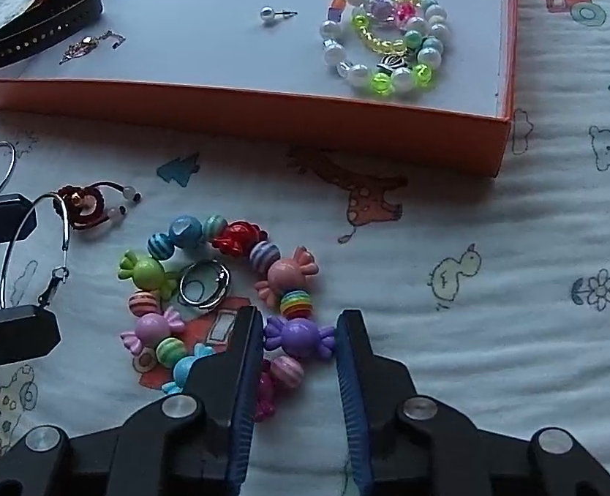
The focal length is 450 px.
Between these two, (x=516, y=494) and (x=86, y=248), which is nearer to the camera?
(x=516, y=494)

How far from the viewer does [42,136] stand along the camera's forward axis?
0.695ft

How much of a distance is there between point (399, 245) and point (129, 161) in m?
0.123

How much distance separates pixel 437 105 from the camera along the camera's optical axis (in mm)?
164

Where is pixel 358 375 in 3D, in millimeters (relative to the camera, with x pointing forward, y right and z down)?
(95, 12, 28)

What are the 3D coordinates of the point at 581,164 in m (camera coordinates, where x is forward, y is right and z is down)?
(0.141, 0.102, -0.028)

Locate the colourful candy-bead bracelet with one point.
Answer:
[297, 336]

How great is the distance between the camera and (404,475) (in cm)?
7.1

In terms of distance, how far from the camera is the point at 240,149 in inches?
6.91

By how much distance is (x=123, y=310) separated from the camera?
0.503ft

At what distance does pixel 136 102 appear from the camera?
176mm

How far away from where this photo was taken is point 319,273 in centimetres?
14.6

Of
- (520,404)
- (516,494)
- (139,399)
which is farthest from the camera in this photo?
(139,399)

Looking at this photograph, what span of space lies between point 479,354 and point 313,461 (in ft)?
0.186

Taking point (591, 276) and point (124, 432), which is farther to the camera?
point (591, 276)

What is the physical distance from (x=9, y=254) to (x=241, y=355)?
0.125 meters

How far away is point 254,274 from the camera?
149 millimetres

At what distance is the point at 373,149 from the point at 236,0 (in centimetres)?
14.2
